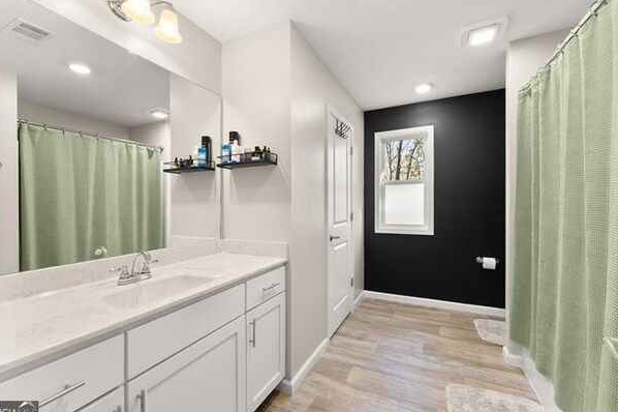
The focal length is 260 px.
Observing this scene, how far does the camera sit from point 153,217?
5.36ft

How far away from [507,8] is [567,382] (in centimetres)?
220

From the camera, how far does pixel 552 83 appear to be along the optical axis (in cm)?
154

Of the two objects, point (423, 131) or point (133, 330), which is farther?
point (423, 131)

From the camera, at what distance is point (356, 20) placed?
1834 millimetres

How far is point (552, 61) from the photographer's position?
1548 mm

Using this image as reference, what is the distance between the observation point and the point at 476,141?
304cm

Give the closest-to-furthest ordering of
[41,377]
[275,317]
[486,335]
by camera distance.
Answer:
[41,377] → [275,317] → [486,335]

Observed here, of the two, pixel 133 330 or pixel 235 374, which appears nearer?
pixel 133 330

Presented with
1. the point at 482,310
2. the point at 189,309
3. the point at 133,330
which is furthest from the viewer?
the point at 482,310

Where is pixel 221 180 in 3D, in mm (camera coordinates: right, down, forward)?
(-681, -198, 2025)

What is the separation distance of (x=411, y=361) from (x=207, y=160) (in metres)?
2.28

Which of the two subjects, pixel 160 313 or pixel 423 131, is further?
pixel 423 131

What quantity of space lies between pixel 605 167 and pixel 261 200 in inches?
67.9

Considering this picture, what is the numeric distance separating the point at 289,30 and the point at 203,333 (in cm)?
194

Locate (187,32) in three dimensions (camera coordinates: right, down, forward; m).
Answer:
(-0.85, -1.21, 1.80)

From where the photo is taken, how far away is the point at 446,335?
2576 mm

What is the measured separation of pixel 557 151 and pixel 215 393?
2.21 meters

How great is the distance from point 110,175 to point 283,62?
1301 mm

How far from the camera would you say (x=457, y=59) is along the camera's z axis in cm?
235

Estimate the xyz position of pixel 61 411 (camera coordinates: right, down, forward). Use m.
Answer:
(-0.68, 0.57, 0.72)

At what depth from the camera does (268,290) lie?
1625 millimetres

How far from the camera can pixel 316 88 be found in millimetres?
2226
